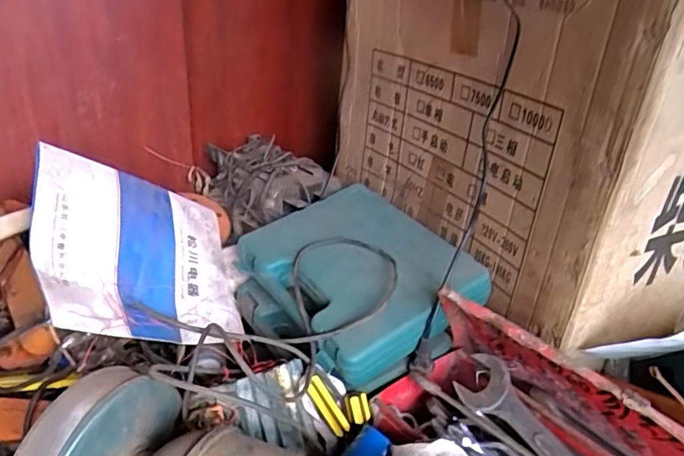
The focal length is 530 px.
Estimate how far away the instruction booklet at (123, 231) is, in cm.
62.5
